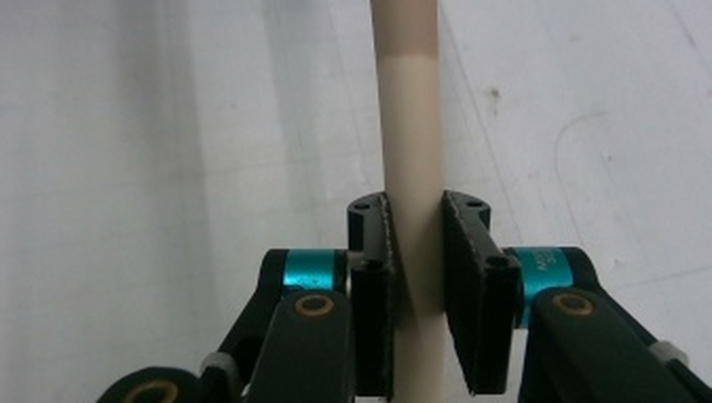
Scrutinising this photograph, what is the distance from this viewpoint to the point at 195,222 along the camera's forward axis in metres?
0.171

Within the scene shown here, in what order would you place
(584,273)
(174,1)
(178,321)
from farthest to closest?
(174,1), (178,321), (584,273)

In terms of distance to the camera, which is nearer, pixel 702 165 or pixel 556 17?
pixel 702 165

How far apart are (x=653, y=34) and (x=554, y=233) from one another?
5.08 inches

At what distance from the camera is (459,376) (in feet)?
0.520

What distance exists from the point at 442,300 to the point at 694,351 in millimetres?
140

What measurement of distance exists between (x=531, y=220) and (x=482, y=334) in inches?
4.75

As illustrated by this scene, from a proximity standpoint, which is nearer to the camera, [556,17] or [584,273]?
[584,273]

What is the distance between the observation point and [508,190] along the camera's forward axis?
0.188m

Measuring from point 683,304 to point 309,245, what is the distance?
0.149 meters

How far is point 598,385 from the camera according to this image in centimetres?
5.2

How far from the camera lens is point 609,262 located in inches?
7.08

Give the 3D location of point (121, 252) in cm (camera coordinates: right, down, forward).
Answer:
(-8.3, 1.8, 16.5)

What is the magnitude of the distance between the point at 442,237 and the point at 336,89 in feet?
0.398

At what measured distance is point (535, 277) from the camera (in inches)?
2.96

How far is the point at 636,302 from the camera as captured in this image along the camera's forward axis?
0.175 m

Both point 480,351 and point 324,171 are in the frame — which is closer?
point 480,351

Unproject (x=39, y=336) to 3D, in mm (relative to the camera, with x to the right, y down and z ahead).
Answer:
(-104, 45, 152)

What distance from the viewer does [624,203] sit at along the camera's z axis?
0.191 m

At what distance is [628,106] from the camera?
0.211m

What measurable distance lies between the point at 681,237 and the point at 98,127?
24.1 cm

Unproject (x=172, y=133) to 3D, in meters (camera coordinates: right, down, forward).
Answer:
(-0.072, -0.027, 0.184)

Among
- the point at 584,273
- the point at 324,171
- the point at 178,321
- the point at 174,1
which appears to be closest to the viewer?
the point at 584,273
